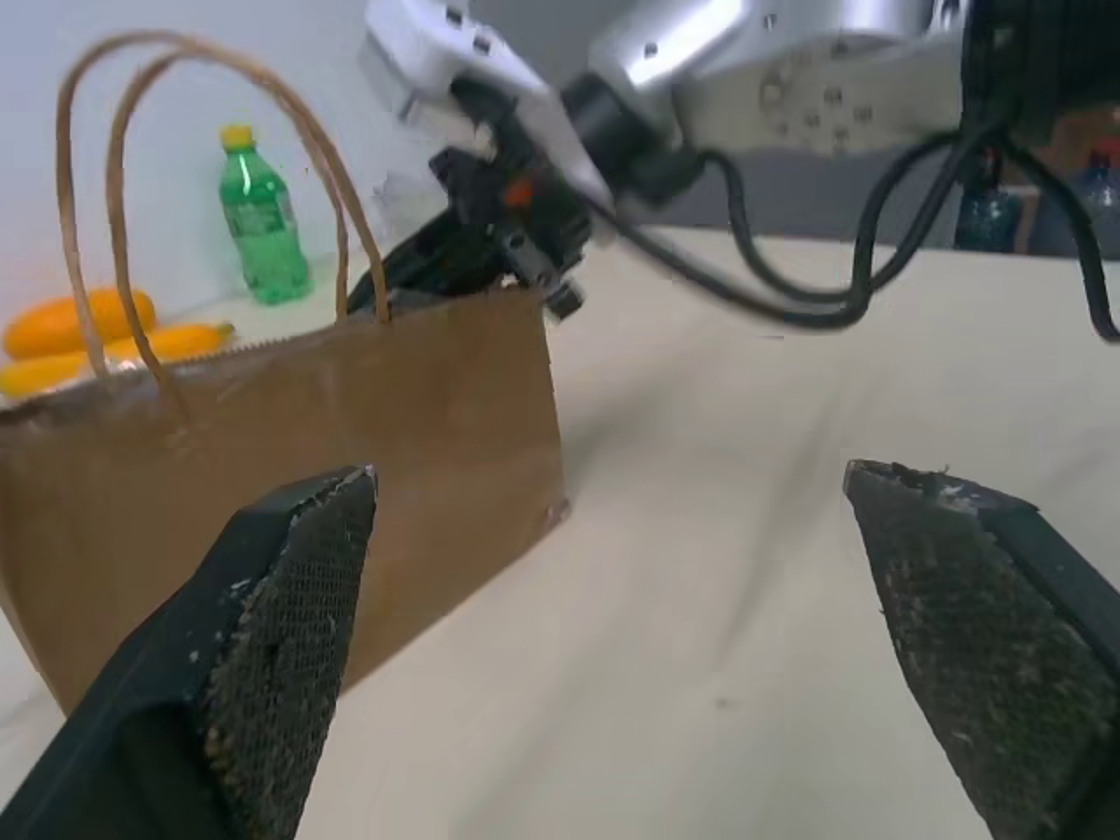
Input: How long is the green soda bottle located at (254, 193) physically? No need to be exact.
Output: It comes to about 16 cm.
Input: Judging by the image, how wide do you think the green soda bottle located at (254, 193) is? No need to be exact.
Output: Close to 6 cm.
